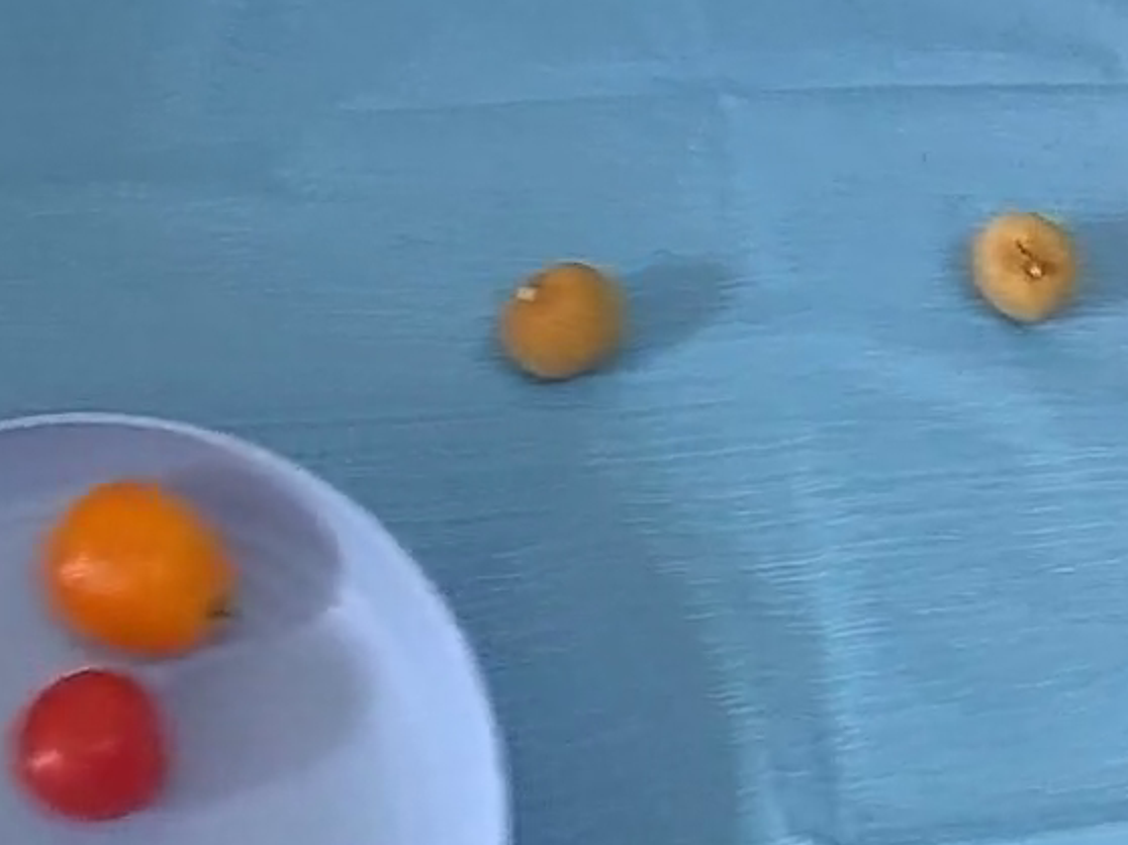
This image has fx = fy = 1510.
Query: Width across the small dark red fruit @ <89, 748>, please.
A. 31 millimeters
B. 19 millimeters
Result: A. 31 millimeters
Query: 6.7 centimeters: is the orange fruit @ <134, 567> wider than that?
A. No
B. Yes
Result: A. No
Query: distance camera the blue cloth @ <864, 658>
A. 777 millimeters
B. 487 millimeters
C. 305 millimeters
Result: C. 305 millimeters
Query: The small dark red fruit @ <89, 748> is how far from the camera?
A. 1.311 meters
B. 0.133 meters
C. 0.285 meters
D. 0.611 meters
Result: C. 0.285 meters
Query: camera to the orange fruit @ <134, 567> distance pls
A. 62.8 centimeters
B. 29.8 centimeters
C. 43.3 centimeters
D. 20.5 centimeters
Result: B. 29.8 centimeters
